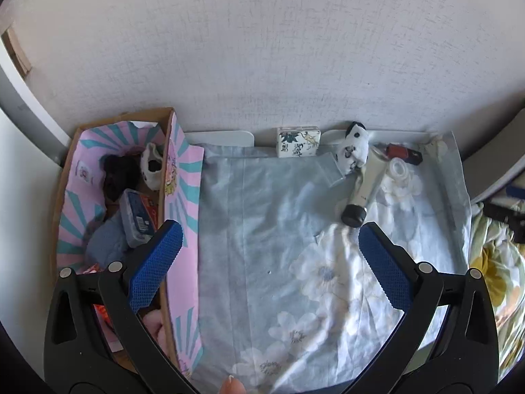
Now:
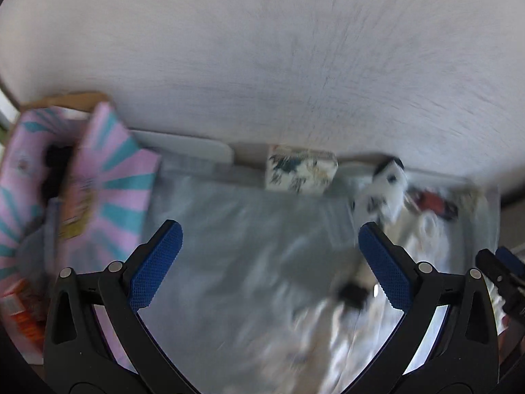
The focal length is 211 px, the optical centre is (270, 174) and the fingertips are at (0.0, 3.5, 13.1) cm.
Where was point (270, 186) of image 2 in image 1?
[282, 153]
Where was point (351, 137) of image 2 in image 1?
[324, 113]
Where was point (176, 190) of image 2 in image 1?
[220, 168]
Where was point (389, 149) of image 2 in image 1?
[351, 117]
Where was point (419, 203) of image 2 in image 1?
[387, 153]
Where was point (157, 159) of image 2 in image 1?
[203, 151]
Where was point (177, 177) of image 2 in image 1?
[219, 160]
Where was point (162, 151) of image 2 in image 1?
[205, 145]
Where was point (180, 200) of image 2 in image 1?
[224, 174]
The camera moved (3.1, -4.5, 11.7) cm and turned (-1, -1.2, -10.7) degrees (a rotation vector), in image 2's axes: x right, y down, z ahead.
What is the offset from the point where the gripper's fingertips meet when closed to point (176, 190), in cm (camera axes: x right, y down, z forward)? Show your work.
In image 1: (220, 168)
Lens distortion: too large to triangulate
Depth by eye ≈ 20.6 cm
Right of the camera ≈ -10.0 cm
Down from the camera ≈ 1.7 cm
From the fingertips = (right, down, depth) - fingertips = (-10.0, 1.7, 20.6) - (0.0, 3.5, 13.1) = (-10.0, -1.8, 7.5) cm
If I closed now, would that point be between the fingertips? no
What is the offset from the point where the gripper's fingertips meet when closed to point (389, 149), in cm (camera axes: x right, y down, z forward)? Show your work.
In image 1: (351, 117)
Lens distortion: too large to triangulate
Depth by eye ≈ 16.5 cm
Right of the camera ≈ 10.5 cm
Down from the camera ≈ -2.2 cm
From the fingertips = (right, down, depth) - fingertips = (10.5, -2.2, 16.5) - (0.0, 3.5, 13.1) = (10.5, -5.7, 3.4) cm
If I closed now, would that point be between the fingertips? no
